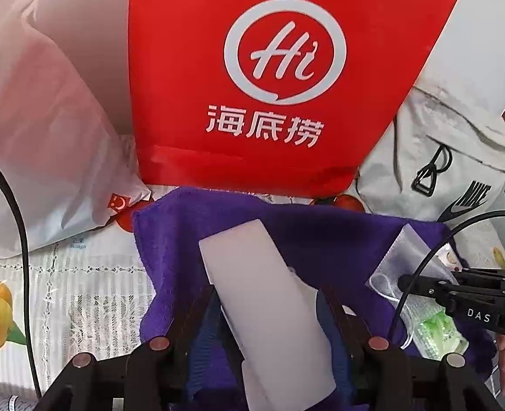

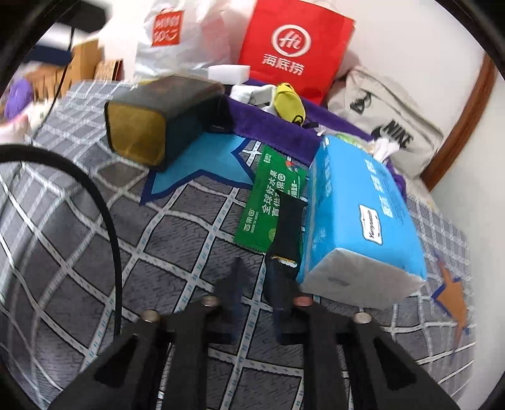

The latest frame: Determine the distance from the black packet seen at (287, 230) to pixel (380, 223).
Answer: That's roughly 71 millimeters.
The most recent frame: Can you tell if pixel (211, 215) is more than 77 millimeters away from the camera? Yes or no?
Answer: Yes.
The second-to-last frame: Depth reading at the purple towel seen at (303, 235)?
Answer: Close to 251 millimeters.
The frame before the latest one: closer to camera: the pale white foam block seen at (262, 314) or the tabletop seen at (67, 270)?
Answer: The pale white foam block is closer to the camera.
